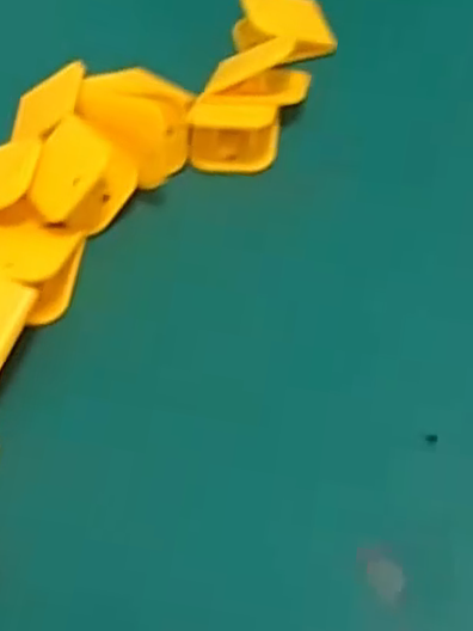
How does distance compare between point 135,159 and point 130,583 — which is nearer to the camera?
point 135,159

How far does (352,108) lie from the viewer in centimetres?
62.6

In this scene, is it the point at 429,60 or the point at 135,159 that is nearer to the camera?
the point at 135,159

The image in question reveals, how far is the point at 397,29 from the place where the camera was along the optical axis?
1.986ft

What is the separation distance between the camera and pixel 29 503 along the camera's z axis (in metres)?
0.45

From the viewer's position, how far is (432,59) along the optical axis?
60.2 centimetres

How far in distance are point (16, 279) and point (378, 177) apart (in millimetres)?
339

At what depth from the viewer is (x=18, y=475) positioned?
1.482 feet

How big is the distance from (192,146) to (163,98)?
3.2 cm

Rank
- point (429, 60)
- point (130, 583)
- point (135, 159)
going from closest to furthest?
point (135, 159) → point (130, 583) → point (429, 60)

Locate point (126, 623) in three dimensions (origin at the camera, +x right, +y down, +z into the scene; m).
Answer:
(-0.061, 0.167, 0.461)

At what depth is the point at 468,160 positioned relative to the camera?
60.1 centimetres

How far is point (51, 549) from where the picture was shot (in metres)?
0.45

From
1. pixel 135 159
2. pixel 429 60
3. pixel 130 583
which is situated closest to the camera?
pixel 135 159

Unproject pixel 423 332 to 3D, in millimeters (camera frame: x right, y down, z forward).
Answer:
(140, 11, 615)

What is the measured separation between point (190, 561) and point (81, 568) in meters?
0.06

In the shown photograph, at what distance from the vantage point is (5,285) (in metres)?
0.38

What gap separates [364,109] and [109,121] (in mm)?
270

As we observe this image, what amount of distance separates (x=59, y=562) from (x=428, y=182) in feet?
1.23

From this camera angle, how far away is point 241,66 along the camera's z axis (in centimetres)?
45.5

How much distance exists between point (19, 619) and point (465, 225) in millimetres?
399

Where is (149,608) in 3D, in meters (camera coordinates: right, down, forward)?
(-0.048, 0.162, 0.470)
